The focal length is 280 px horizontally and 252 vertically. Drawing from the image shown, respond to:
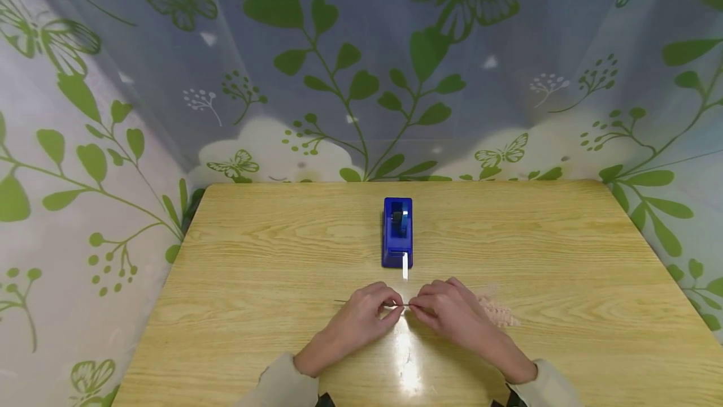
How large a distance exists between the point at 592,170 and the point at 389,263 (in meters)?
0.546

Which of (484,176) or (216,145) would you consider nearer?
(216,145)

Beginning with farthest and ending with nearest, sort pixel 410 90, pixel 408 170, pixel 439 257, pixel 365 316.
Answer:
pixel 408 170 → pixel 439 257 → pixel 410 90 → pixel 365 316

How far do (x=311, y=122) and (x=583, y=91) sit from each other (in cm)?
48.1

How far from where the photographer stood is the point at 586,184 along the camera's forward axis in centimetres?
70.0

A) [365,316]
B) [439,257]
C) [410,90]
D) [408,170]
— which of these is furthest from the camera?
[408,170]

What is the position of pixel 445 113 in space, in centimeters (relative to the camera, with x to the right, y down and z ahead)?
(15.8, -18.8, 53.6)

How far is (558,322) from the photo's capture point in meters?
0.504

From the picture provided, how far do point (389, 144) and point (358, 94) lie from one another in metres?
0.143

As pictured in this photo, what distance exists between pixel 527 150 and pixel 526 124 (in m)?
0.084

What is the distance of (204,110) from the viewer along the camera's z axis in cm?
53.4

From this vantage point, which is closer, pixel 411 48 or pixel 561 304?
pixel 411 48

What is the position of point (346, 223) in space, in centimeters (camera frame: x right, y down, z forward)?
(-3.3, 5.1, 64.0)

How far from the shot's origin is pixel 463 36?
0.426 meters

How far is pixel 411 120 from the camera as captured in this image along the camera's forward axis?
1.779 feet

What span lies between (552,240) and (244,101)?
69.4 cm

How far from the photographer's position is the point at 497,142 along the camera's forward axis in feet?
1.973

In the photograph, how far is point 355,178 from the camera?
2.315ft

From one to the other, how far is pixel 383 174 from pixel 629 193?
0.546 m

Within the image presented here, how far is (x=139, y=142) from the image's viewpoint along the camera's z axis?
55.1 cm

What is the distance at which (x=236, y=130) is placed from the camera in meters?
0.581

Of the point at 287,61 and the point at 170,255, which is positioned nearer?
the point at 287,61

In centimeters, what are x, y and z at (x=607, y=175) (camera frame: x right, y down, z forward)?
(58.3, -7.5, 67.4)
